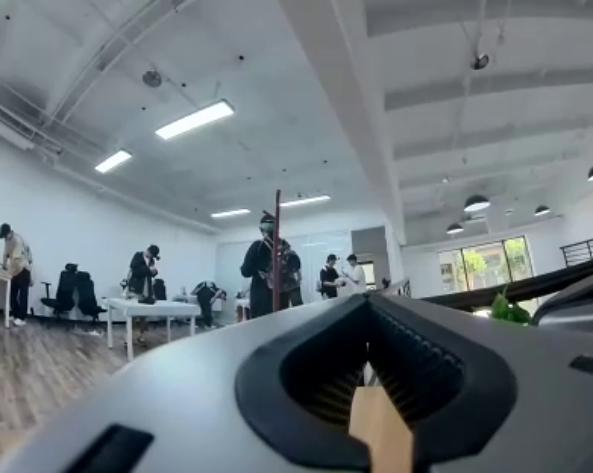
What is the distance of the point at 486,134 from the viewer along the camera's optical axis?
3.406 meters

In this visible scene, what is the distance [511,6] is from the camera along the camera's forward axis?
0.941 meters

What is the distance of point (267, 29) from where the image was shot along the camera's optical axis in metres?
1.971

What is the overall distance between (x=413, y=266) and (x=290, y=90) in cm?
592.5

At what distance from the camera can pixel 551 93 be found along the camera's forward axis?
1.876 m

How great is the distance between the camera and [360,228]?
5.826 metres

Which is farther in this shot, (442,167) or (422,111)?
(442,167)

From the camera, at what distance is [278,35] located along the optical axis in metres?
2.042

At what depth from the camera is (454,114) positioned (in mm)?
3032

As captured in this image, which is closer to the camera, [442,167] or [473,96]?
[473,96]

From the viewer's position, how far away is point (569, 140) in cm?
277.5

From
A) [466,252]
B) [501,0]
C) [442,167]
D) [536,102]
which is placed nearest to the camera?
[501,0]

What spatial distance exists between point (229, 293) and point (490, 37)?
789.6 centimetres

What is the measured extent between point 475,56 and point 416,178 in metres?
4.418

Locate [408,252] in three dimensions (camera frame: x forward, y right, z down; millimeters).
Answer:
(6537, 3372, 596)

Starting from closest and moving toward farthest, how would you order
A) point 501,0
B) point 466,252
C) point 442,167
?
point 501,0 → point 442,167 → point 466,252

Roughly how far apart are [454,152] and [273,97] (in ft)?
13.114

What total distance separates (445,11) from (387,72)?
1196 mm

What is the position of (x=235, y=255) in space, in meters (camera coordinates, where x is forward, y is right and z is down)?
(6.921, -1.742, 0.560)

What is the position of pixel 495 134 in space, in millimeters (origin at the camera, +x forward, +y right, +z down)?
(3301, 4122, -2054)

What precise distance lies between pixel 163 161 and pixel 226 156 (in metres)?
1.511

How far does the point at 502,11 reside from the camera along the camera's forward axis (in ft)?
3.408

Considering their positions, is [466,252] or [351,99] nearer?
[351,99]
